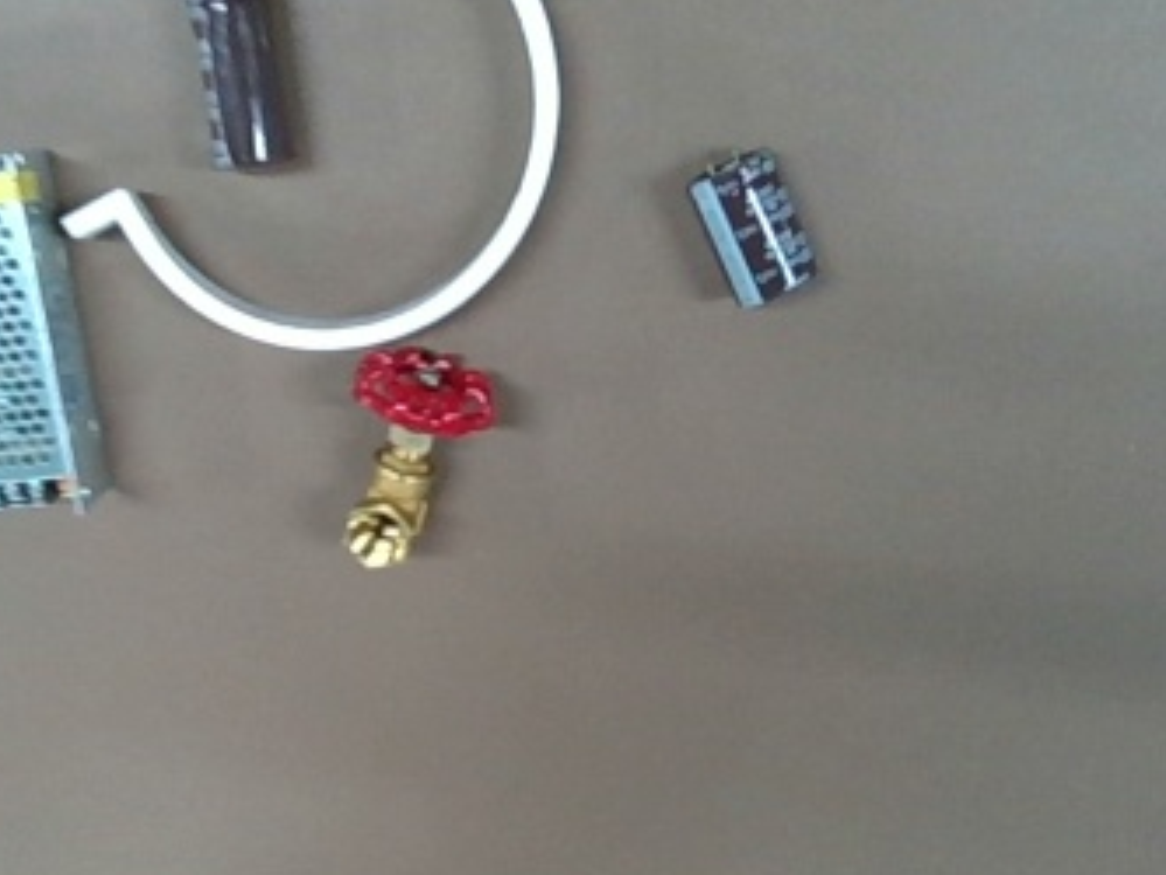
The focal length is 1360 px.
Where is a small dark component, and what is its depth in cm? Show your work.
Pixel: (754, 229)
Opposite edges: (726, 163), (783, 295)
Size in pixels = √((783 − 726)² + (295 − 163)²) = 144 px
True size ≈ 4.8 cm
Distance from the camera = focal length × true size / size in pixels = 1360 × 4.8 / 144 = 45.3 cm
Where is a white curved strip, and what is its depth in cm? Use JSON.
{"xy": [495, 250], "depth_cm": 46.9}
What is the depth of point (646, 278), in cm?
48.7
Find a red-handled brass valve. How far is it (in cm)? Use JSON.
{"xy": [414, 432], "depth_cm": 48.4}
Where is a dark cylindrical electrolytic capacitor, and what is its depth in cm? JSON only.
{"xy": [246, 71], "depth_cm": 45.5}
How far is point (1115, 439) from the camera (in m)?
0.491
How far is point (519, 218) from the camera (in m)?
0.465
